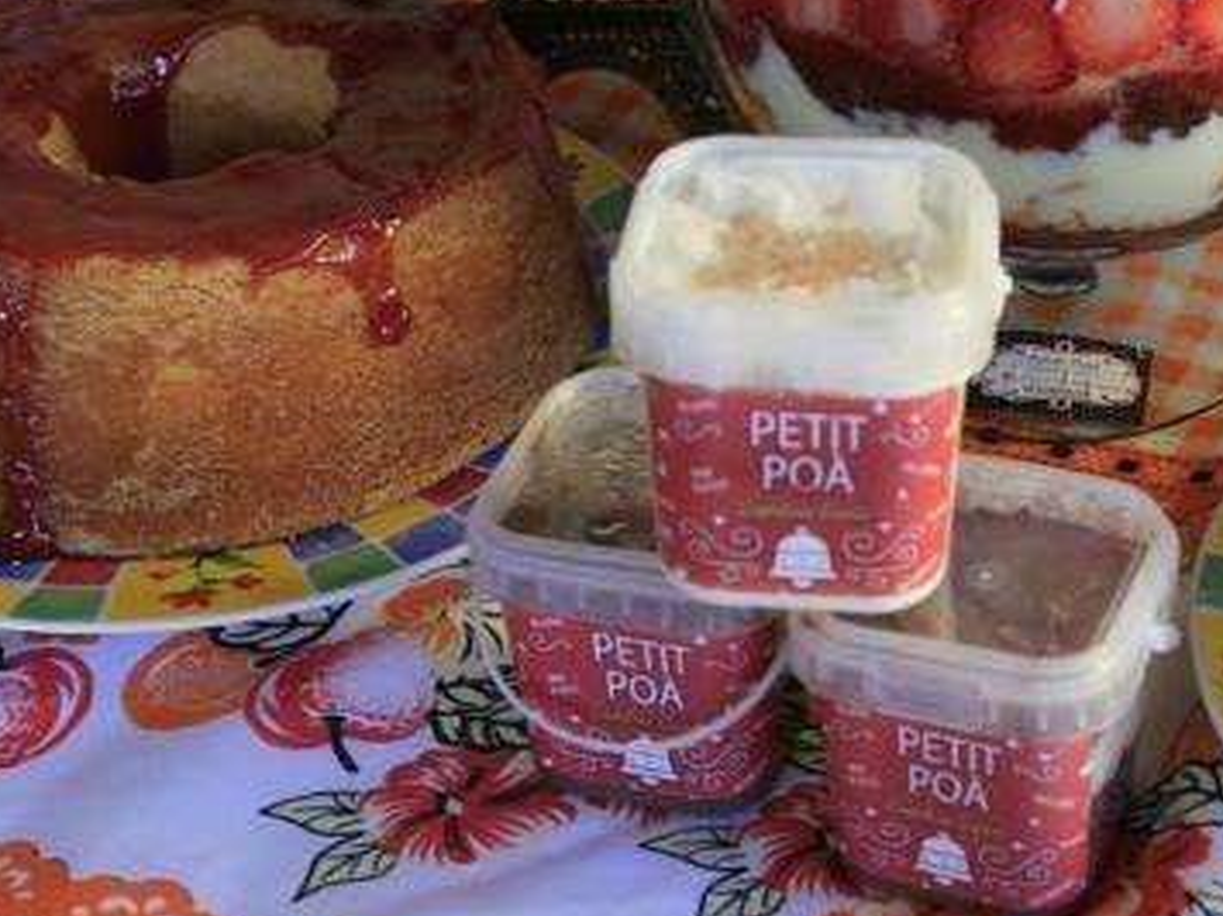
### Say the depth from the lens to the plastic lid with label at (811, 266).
77.7 cm.

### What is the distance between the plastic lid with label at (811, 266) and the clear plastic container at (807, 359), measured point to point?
2.6 cm.

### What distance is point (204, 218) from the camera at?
92.5 cm.

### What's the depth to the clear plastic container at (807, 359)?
75.9 cm.

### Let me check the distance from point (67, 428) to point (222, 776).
10.1 cm.

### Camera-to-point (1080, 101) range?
91.3 cm.

